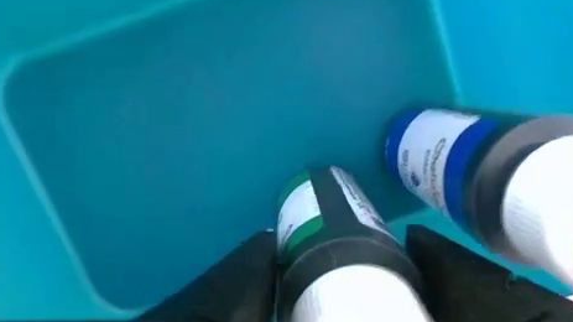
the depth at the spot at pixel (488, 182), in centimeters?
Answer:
About 8.5 centimeters
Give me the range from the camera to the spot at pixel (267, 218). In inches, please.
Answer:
About 6.2 inches
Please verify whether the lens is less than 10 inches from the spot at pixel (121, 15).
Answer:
Yes
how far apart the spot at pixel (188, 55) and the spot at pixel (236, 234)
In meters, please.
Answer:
About 0.071 meters
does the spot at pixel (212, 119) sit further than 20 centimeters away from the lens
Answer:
No
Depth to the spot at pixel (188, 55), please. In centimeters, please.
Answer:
About 14.7 centimeters
